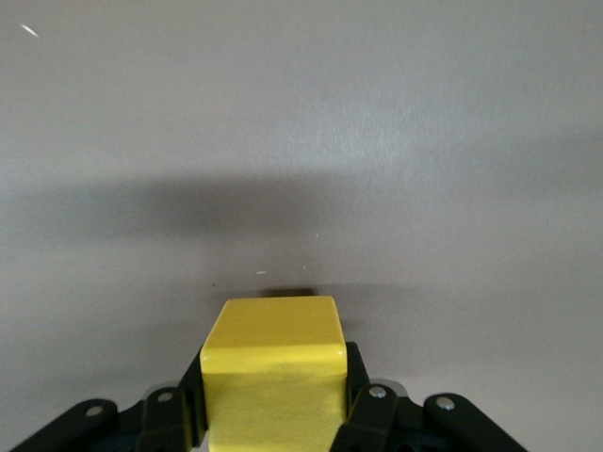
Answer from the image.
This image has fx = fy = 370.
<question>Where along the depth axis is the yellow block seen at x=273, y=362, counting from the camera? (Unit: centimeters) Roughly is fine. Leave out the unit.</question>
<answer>13</answer>
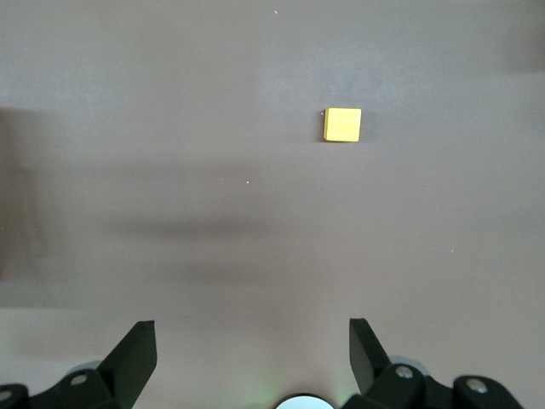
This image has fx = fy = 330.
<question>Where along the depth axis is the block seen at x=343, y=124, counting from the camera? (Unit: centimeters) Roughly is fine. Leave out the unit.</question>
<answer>51</answer>
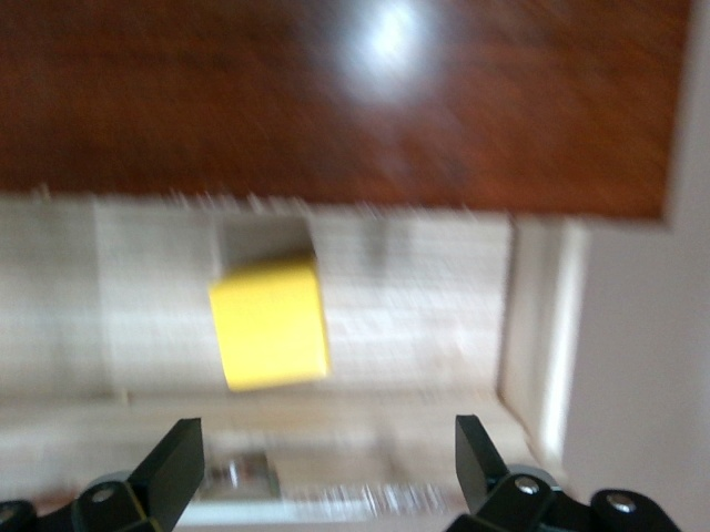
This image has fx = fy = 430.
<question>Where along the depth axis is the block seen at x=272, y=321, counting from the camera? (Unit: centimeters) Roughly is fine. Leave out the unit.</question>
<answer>21</answer>
